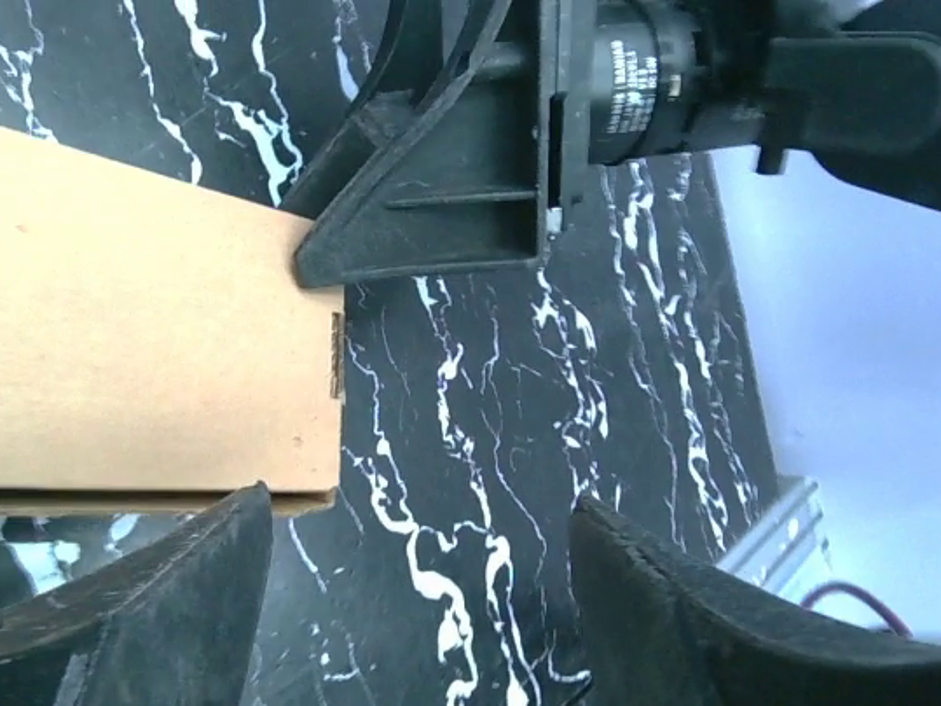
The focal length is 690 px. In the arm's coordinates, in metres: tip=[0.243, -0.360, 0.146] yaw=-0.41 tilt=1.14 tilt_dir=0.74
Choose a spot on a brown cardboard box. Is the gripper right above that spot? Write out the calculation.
Brown cardboard box: pixel (105, 341)
Spot straight below the gripper: (177, 504)
Error right in the picture: about -0.043 m
Error up in the picture: about 0.044 m
Picture right, in the arm's axes = (cos(yaw), sin(yaw)) = (cos(-0.41), sin(-0.41)) = (0.917, -0.399)
Picture up, in the arm's axes = (-sin(yaw), cos(yaw)) = (0.399, 0.917)
Move = error right * picture right + error up * picture up = -0.043 * (0.917, -0.399) + 0.044 * (0.399, 0.917) = (-0.022, 0.058) m
New position = tip + move = (0.243, -0.360) + (-0.022, 0.058) = (0.221, -0.302) m
Length of the move = sqrt((-0.022)^2 + 0.058^2) = 0.062 m
Lined up (within 0.02 m)? 0.062 >= 0.02, so no
